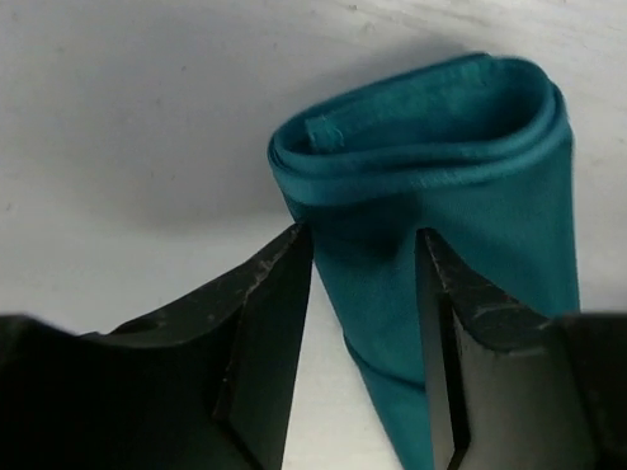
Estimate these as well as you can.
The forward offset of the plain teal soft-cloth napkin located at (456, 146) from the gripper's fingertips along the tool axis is 1.0 inches.
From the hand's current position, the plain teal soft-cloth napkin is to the right.
